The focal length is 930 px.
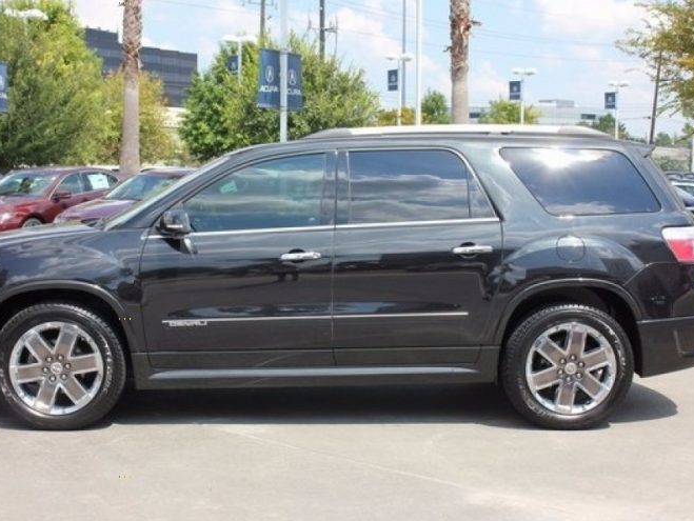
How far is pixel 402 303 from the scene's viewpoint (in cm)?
590

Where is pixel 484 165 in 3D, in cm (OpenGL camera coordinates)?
(90, 62, -612)

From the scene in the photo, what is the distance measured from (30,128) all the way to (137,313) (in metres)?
25.4

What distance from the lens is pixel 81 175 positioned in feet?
60.0

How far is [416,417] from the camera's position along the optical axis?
21.0 feet

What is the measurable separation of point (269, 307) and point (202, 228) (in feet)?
2.18

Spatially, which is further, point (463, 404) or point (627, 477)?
point (463, 404)

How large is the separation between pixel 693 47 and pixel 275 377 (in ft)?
46.7

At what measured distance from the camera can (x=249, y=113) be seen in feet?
117

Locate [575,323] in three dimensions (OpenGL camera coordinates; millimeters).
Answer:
(1464, -405, -5984)

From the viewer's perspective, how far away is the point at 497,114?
76431 mm

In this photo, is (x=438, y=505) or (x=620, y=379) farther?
(x=620, y=379)

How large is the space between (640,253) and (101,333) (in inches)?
137

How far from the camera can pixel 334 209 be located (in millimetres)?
5958

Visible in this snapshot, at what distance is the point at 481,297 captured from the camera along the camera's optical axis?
5.92 m

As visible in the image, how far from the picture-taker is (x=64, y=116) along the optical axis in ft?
97.9

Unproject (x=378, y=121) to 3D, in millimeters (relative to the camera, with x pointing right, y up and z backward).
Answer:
(1380, 6081, -40721)

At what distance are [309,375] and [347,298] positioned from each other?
1.82ft

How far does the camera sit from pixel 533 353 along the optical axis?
235 inches

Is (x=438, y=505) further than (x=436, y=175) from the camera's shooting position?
No

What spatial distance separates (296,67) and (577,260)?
14140 mm
